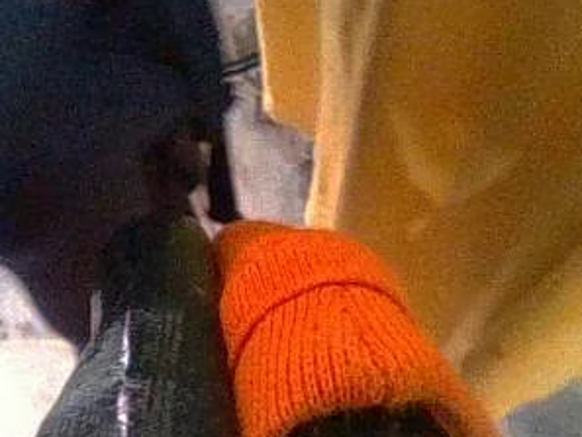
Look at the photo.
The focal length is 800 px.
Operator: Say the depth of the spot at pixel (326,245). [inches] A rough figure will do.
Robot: It's 3 in away.
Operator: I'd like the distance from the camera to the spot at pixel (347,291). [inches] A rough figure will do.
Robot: Depth: 3 in.
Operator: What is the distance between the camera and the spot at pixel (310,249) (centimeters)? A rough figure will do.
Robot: 7 cm, roughly.
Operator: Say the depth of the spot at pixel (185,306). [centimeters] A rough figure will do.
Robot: About 7 cm.
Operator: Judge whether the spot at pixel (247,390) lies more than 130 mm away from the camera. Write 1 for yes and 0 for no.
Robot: 0
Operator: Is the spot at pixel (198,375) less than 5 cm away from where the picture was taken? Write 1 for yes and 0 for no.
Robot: 0
